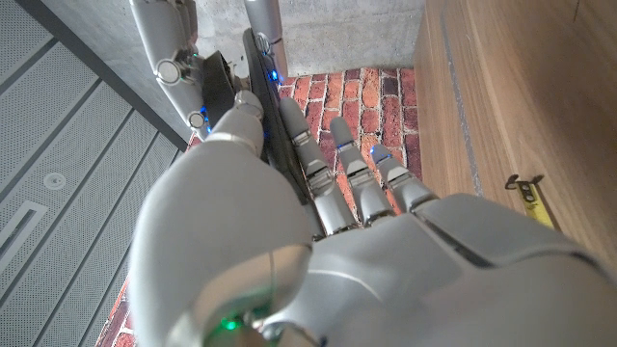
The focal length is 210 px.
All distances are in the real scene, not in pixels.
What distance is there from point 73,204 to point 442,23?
1609mm

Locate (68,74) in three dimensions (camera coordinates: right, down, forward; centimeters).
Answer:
(-111.8, -45.9, 102.4)

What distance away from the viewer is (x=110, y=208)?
119.1cm

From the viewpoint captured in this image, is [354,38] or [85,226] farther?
[85,226]

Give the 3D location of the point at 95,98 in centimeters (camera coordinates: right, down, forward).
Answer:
(-108.2, -38.6, 112.0)

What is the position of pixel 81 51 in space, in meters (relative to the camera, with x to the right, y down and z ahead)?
(-1.089, -0.576, 1.054)

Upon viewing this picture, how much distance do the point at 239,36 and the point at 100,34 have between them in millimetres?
699

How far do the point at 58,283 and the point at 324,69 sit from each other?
152.1 centimetres

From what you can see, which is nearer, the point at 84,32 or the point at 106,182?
the point at 84,32

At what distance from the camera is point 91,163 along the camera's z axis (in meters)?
1.105

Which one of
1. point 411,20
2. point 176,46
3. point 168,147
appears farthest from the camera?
point 168,147

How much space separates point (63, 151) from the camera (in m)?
1.010

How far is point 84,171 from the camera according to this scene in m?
1.082

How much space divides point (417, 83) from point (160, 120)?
1528mm

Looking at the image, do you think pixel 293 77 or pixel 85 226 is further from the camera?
pixel 85 226

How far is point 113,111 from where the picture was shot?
1.192 m

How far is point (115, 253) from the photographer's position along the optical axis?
1.228 metres

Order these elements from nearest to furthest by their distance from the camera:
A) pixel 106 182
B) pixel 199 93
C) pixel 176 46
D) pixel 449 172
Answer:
pixel 176 46, pixel 199 93, pixel 449 172, pixel 106 182

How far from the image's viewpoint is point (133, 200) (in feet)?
4.278

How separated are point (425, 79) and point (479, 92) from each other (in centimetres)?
34.7

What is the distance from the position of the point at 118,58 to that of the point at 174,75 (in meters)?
1.369

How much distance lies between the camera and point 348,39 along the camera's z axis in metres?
0.807

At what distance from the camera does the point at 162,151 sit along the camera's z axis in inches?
57.60
